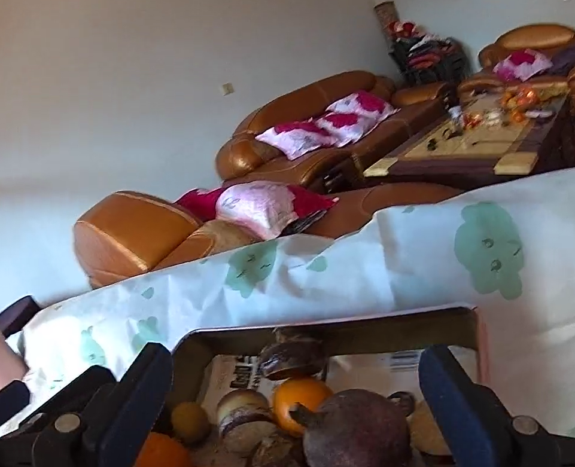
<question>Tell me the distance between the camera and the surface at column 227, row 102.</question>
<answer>2.81 m</answer>
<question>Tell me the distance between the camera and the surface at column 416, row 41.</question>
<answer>3.48 m</answer>
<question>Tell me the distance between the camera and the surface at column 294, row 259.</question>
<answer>0.27 m</answer>
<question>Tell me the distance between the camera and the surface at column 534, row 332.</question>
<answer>0.17 m</answer>
